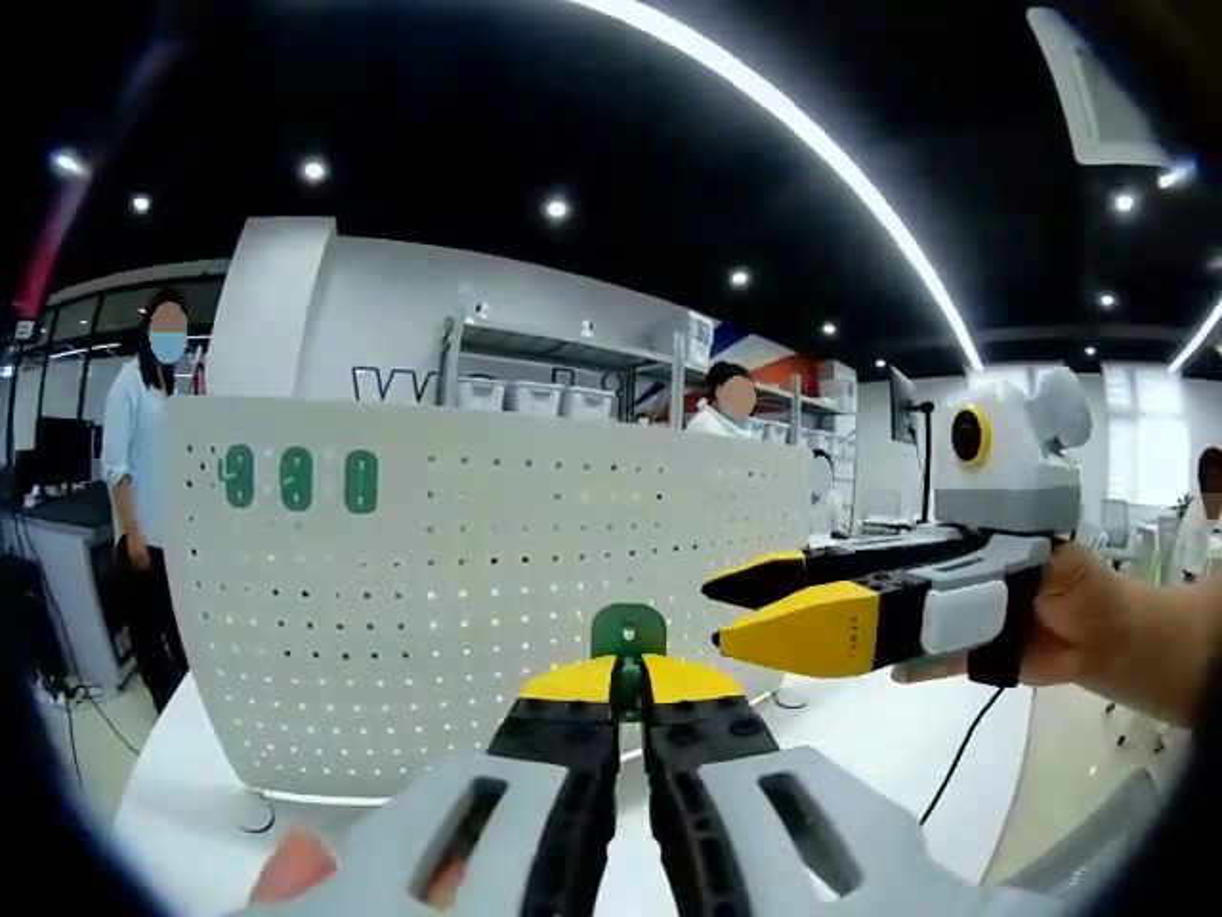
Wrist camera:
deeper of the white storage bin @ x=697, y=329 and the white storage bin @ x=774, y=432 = The white storage bin @ x=774, y=432.
